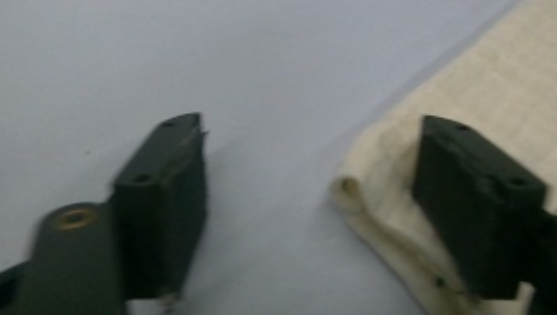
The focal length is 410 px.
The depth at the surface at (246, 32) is 13.4 cm.
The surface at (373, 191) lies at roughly 9.3 cm from the camera.
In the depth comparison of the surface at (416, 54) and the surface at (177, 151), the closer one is the surface at (177, 151).
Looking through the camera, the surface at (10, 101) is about 11.8 cm away.
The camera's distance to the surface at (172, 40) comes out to 13.1 cm.
